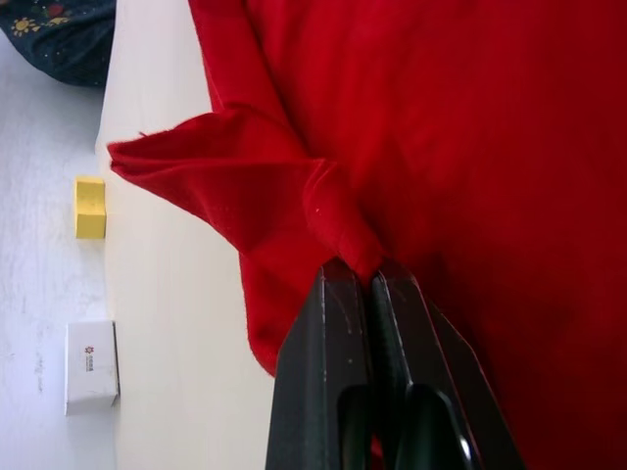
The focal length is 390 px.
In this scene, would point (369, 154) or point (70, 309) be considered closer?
point (369, 154)

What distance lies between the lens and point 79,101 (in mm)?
890

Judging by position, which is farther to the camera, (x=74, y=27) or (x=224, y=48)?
(x=74, y=27)

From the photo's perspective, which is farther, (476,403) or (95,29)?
(95,29)

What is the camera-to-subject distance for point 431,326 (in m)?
0.06

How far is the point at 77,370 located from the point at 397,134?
0.60 metres

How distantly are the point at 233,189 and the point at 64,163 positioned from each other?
86.1 cm

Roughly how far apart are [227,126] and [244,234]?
0.165 ft

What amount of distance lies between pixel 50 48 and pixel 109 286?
22.60 inches

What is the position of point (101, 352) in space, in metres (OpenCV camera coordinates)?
(-0.314, 0.174, 0.566)

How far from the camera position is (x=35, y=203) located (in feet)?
2.40

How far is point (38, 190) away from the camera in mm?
748

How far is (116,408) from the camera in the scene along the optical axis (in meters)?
0.58

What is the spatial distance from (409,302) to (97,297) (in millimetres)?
755

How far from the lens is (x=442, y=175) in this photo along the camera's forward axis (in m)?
0.09

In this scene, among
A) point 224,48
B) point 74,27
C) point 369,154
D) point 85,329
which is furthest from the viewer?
point 74,27

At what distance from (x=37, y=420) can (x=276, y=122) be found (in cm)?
64.8

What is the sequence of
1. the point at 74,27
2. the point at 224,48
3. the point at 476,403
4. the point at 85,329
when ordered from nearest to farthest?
the point at 476,403
the point at 224,48
the point at 85,329
the point at 74,27

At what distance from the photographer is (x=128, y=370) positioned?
0.51 m

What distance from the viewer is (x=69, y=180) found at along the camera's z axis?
2.580ft

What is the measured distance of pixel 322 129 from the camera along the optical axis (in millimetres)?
139

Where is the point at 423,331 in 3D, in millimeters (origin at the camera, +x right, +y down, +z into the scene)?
(18, 16, 63)

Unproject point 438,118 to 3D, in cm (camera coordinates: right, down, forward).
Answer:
(3.1, -2.8, 9.5)
